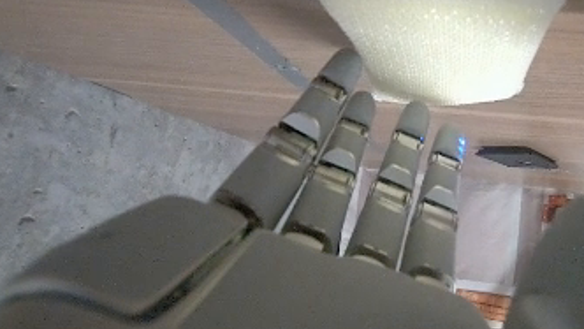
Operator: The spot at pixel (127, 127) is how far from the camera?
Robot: 47 centimeters.
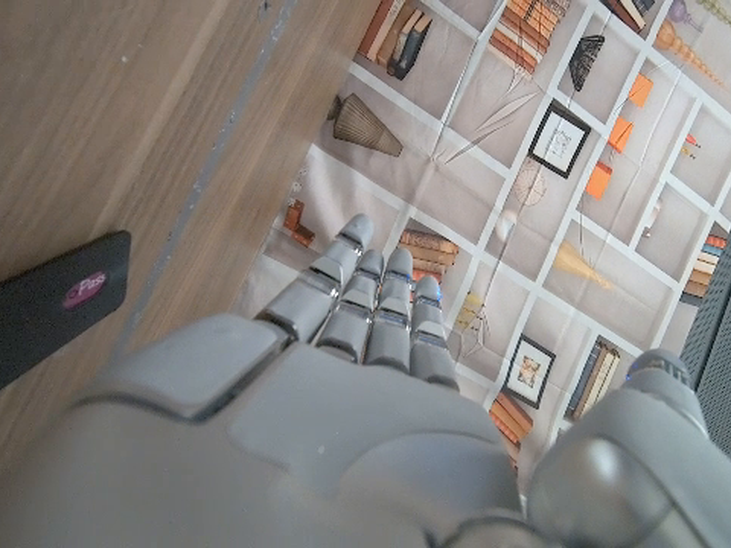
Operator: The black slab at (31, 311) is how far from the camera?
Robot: 21 centimeters.
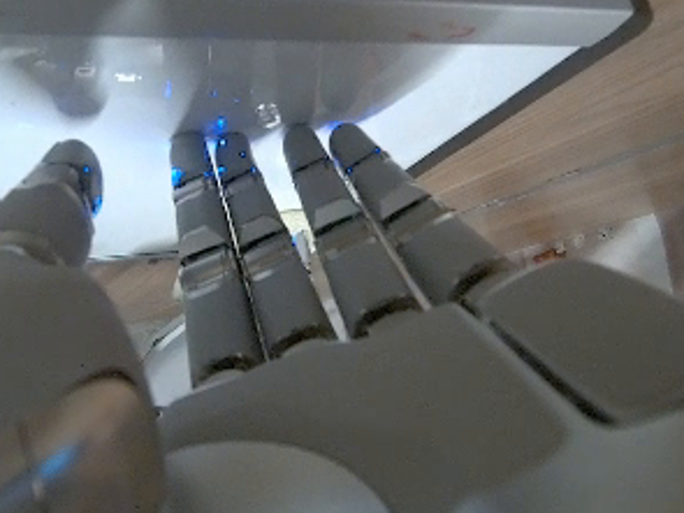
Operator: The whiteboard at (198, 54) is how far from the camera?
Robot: 13 centimeters.
